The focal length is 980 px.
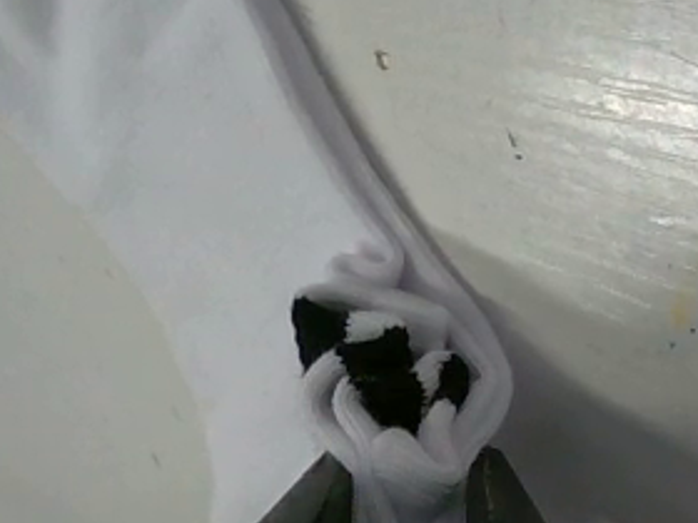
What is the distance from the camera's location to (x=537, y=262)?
0.136m

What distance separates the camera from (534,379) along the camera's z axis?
0.144 metres

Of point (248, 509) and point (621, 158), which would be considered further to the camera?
point (248, 509)

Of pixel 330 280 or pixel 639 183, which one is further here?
pixel 330 280

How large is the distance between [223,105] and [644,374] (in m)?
0.085

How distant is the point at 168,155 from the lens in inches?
7.41

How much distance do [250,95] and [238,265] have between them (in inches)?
1.36

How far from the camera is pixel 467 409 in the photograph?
5.53 inches

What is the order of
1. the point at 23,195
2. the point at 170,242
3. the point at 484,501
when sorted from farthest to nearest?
the point at 23,195, the point at 170,242, the point at 484,501

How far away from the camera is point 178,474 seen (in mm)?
245

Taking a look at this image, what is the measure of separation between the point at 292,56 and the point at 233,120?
19mm

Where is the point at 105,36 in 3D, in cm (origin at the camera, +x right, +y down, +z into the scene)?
(-4.3, -4.0, 18.5)

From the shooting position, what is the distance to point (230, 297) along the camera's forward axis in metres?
0.191

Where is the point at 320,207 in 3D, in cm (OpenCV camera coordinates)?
(-0.4, -0.8, 16.1)

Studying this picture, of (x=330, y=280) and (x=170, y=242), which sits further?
(x=170, y=242)

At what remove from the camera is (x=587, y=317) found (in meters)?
0.133

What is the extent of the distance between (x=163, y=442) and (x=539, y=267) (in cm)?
13.7

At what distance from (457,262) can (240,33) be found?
51mm

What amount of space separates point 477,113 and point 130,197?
90 mm

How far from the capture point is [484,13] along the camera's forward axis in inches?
5.09

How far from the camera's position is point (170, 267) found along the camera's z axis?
0.665 ft

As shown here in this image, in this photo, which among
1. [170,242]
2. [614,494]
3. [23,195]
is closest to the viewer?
[614,494]

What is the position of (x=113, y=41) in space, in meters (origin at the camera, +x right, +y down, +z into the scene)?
(-0.042, -0.039, 0.185)
